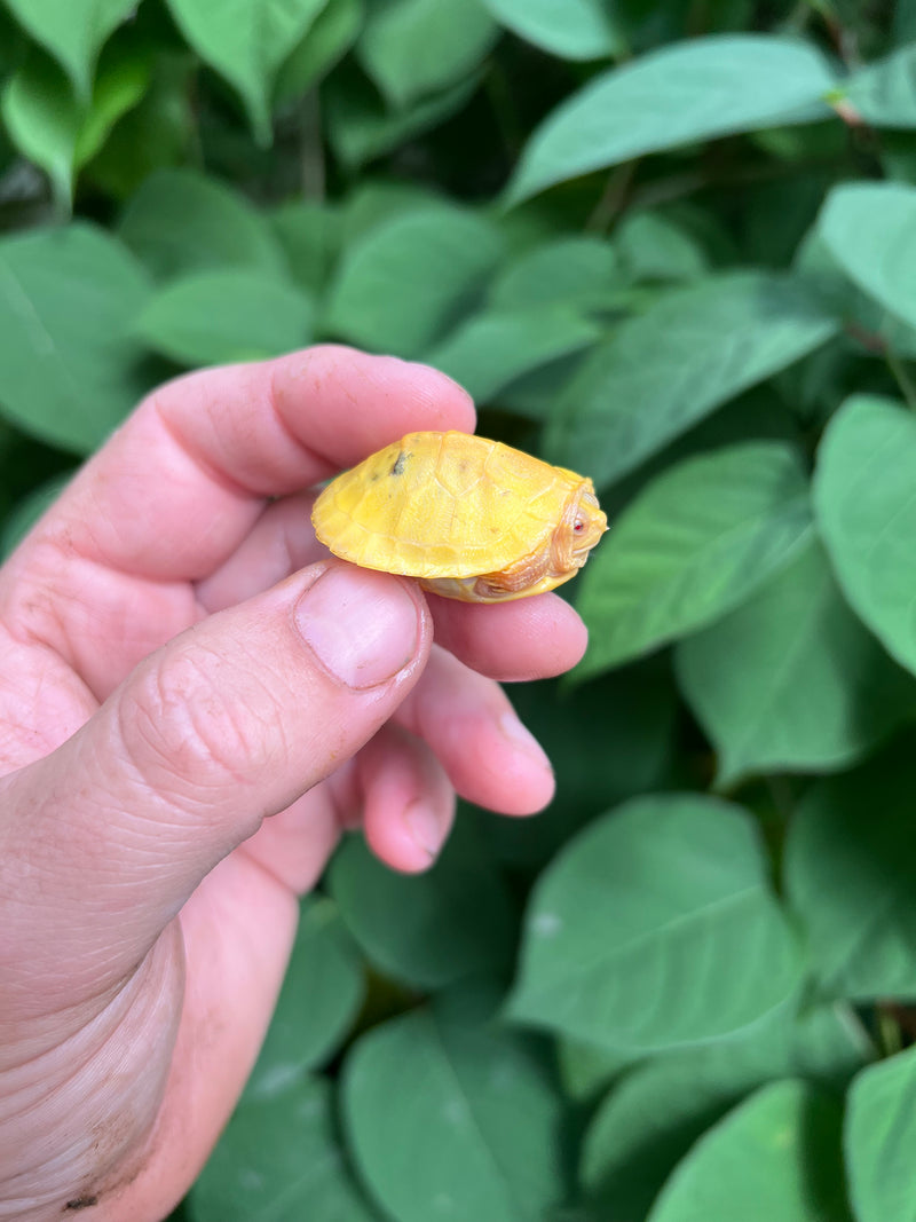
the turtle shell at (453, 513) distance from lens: 4.8 inches
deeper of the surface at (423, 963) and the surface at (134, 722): The surface at (423, 963)
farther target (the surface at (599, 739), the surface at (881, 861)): The surface at (599, 739)
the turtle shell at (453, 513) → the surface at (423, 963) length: 3.4 inches
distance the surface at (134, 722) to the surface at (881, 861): 4.2 inches
